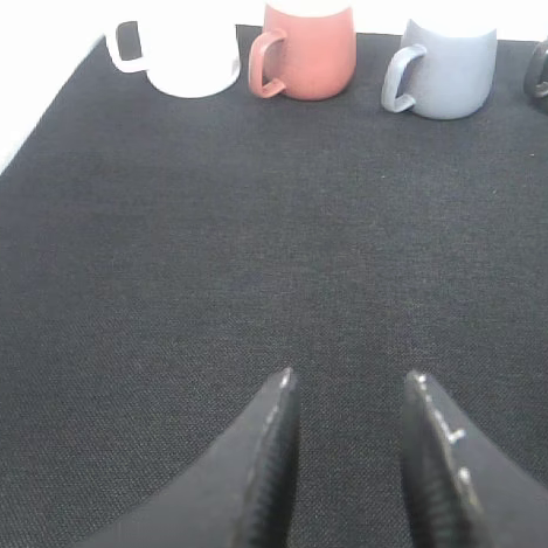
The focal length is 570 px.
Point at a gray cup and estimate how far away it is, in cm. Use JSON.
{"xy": [448, 81], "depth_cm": 49.5}
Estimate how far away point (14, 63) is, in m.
0.492
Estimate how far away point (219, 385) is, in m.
0.322
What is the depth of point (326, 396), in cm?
31.8
